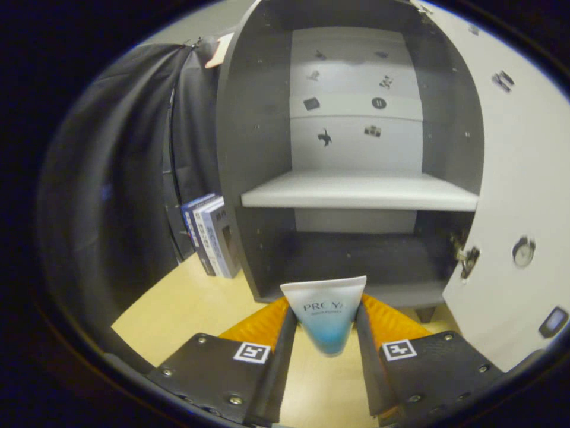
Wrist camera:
Which is further into the scene, the cosmetic tube located at (326, 312) or the bench located at (192, 309)? Return JSON.
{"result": "bench"}
How far is the cosmetic tube located at (326, 312) away from the surface at (309, 148) in centimeters? Round it. Return JSON.
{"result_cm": 45}
From where this photo was taken, how far away is the surface at (309, 148) in centimeters? Round it. Return JSON.
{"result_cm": 47}
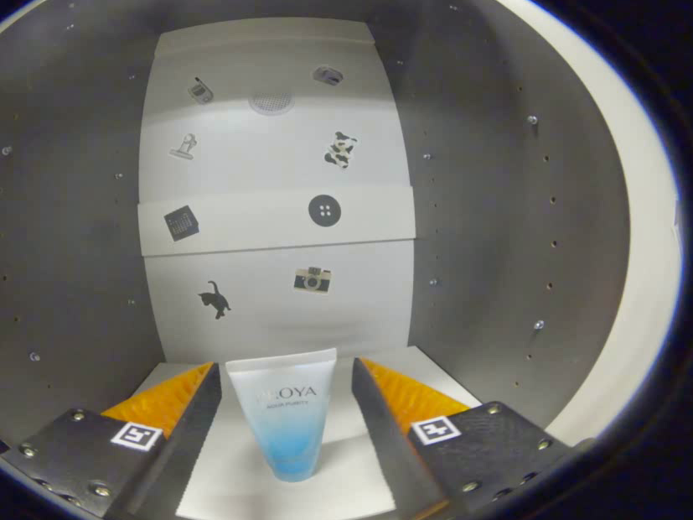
Which is further into the scene, the square black-and-white coded marker located at (137, 436) or the white-to-blue plastic squeeze tube located at (284, 419)? Return JSON.
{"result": "white-to-blue plastic squeeze tube"}
How far is the white-to-blue plastic squeeze tube located at (284, 419) away from the square black-and-white coded marker located at (137, 436) in centimeters? Round it. Return JSON.
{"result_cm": 8}
From where this photo was taken, how far away is the surface at (446, 291) in centimeters? Round it. Return JSON.
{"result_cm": 29}
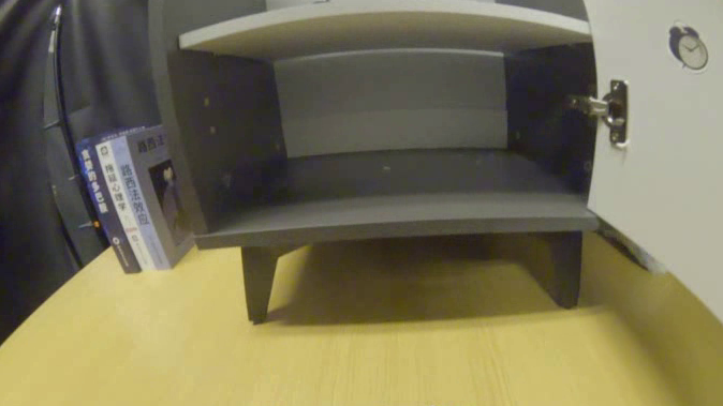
Which is further into the scene, the wooden table located at (120, 390) or the grey cabinet located at (378, 101)? Return JSON.
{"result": "grey cabinet"}
How far is the grey cabinet located at (378, 101) away from the wooden table located at (120, 390) in centimeters? Round it. Return JSON.
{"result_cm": 53}
From where this photo was taken, how far away is the surface at (434, 178) in centimeters? Round it. Return JSON.
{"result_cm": 37}
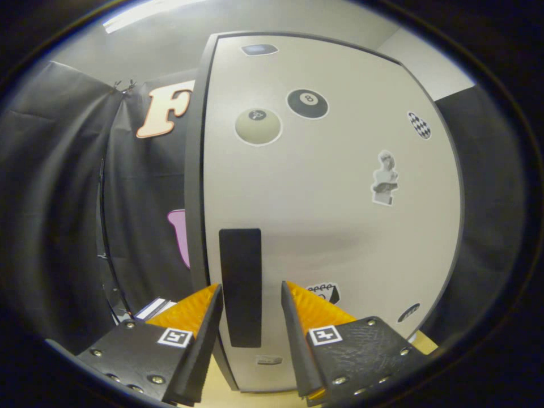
How far is the white cabinet door located at (330, 226) away from the surface at (267, 173) in centimeters? Round it. Return JSON.
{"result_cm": 8}
From where this photo was taken, how far away is the surface at (206, 315) in centimeters? Round it. Return JSON.
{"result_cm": 8}
